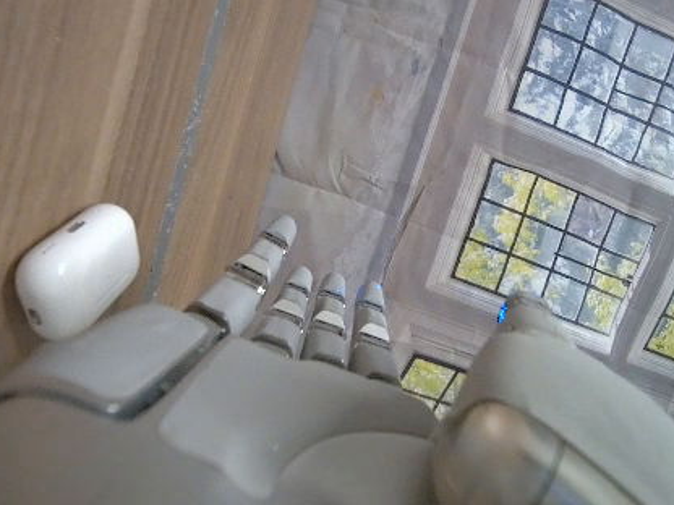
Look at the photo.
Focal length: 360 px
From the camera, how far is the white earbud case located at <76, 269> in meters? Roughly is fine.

Roughly 0.16 meters.

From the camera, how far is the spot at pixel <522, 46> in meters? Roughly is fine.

Roughly 0.51 meters.

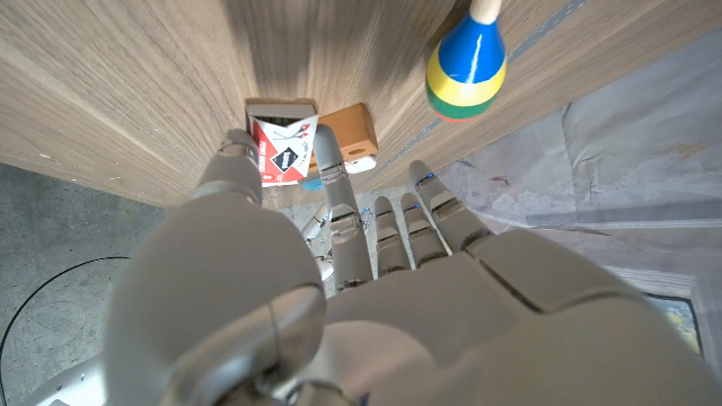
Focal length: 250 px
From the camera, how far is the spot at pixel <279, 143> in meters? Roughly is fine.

Roughly 0.13 meters.

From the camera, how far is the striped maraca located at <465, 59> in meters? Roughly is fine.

Roughly 0.16 meters.

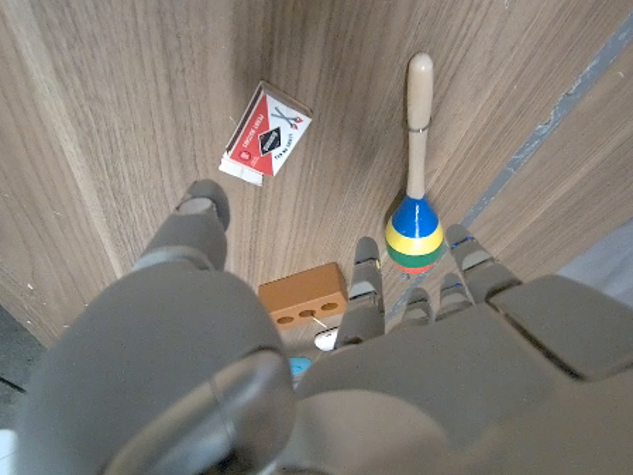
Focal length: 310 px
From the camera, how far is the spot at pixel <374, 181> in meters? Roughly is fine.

Roughly 0.28 meters.

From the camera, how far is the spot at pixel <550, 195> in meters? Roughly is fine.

Roughly 0.33 meters.

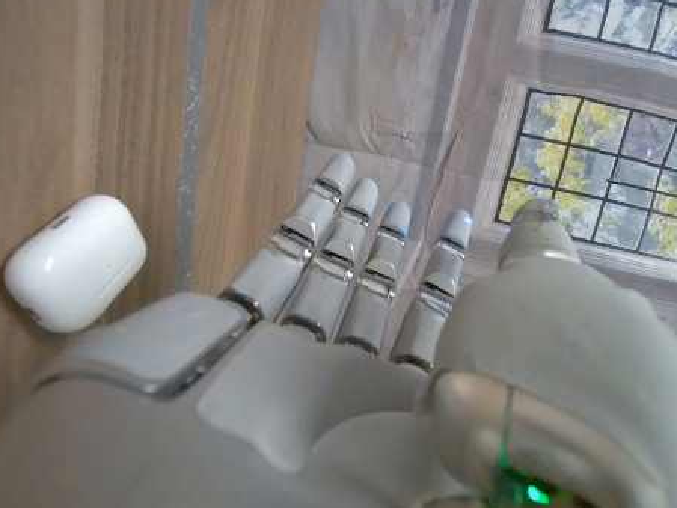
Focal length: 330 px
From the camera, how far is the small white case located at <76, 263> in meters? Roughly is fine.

Roughly 0.16 meters.

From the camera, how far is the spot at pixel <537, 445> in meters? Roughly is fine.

Roughly 0.04 meters.

